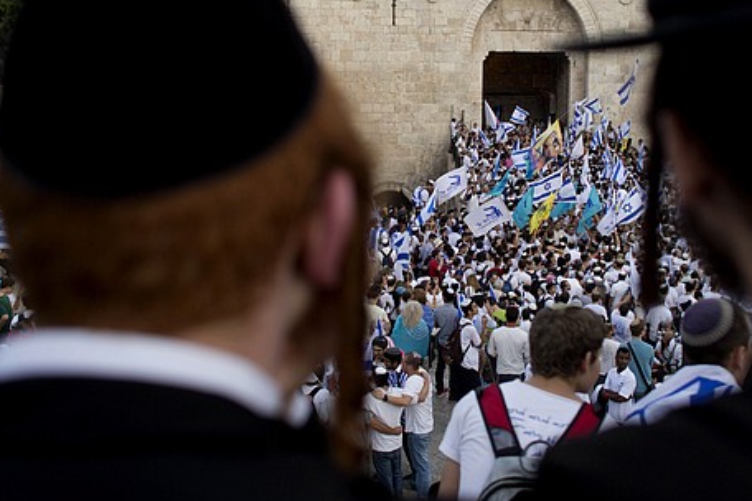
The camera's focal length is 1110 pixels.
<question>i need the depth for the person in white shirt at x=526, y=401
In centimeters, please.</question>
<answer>287.0 cm</answer>
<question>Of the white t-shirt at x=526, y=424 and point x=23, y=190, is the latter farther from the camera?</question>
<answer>no</answer>
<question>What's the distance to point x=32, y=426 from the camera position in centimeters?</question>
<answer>111.9 cm</answer>
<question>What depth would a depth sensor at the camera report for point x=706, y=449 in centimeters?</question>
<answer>118.4 cm</answer>
